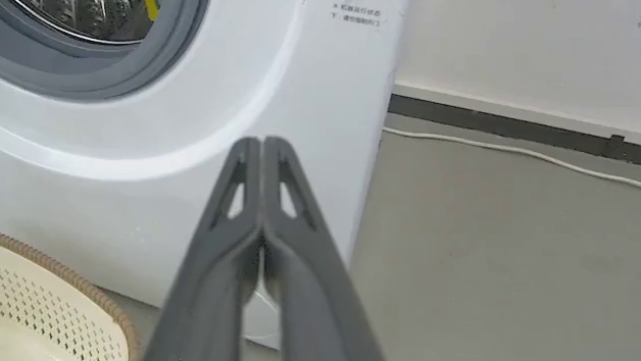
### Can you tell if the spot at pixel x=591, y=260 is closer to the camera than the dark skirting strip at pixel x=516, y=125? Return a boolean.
True

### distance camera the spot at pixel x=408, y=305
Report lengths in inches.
27.8 in

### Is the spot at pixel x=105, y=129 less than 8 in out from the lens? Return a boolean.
False

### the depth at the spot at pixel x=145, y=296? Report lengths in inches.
23.4 in

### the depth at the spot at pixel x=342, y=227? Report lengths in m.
0.422 m

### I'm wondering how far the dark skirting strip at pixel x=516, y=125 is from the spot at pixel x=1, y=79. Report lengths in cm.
82.8 cm

